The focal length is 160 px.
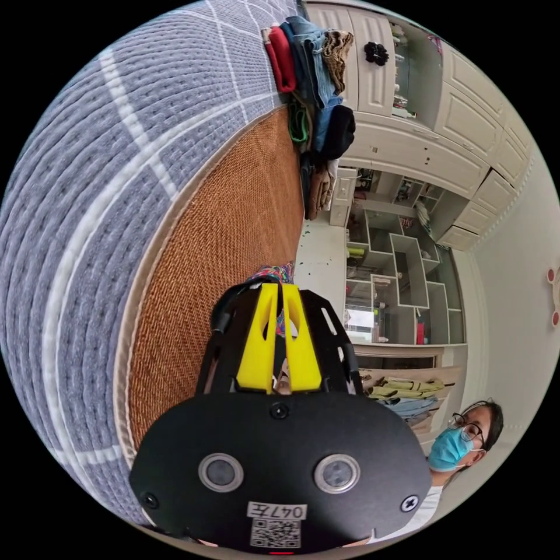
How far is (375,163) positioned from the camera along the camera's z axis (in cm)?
162.2

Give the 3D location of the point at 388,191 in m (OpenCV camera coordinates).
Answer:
(2.236, -1.977, 2.691)

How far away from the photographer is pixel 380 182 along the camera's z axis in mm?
2590

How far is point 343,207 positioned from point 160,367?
298.9cm

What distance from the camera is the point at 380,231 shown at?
320.6 centimetres

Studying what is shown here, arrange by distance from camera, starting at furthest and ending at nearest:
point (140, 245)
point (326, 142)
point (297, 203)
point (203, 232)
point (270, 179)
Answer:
1. point (297, 203)
2. point (326, 142)
3. point (270, 179)
4. point (203, 232)
5. point (140, 245)

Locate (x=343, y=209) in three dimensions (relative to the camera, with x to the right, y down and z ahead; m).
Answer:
(1.061, -1.312, 2.551)

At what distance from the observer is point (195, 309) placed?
0.232 meters

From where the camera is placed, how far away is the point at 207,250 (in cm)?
25.2

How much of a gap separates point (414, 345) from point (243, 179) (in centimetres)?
310.2

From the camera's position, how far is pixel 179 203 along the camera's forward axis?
0.168 meters

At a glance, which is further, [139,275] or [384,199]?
[384,199]

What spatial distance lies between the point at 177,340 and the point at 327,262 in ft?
9.256

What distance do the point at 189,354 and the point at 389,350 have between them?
9.877 ft

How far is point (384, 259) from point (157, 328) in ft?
11.500

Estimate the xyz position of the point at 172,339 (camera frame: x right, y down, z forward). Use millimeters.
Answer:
(-146, 72, 184)

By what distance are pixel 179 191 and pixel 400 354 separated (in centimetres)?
322.2

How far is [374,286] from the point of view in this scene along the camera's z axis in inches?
104.16

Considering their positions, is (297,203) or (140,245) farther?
(297,203)

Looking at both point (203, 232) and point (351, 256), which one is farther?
point (351, 256)

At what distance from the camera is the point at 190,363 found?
0.219 metres

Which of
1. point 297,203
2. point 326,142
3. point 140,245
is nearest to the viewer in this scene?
point 140,245

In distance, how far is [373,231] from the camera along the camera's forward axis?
3.234m
